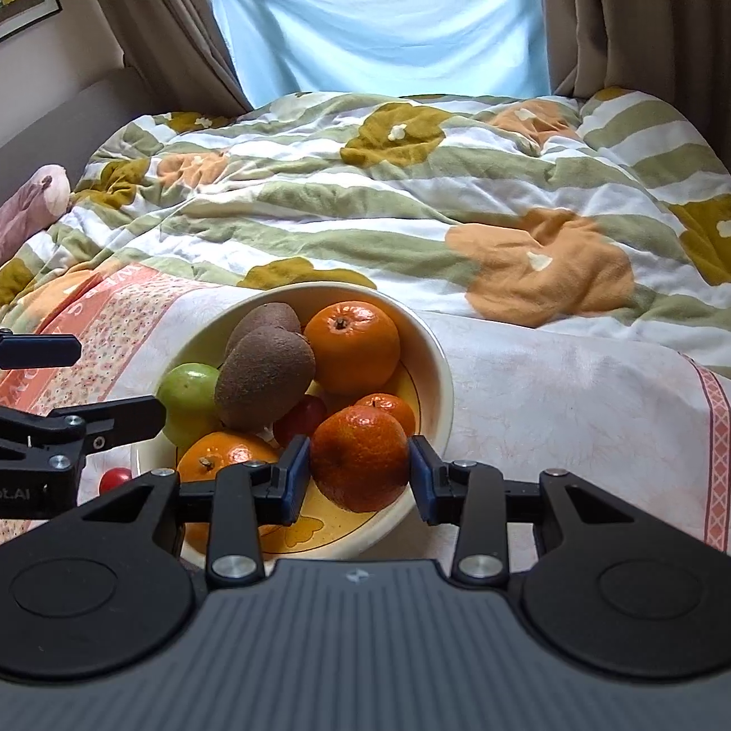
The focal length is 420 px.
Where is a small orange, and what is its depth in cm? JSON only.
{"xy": [360, 447], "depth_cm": 12.6}
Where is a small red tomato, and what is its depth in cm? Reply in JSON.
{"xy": [310, 409], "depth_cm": 23.1}
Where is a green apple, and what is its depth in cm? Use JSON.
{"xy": [185, 392], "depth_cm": 22.9}
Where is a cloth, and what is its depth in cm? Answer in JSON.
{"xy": [373, 46], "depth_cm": 117.2}
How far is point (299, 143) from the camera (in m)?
0.956
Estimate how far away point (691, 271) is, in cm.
46.0
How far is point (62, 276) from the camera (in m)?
0.853
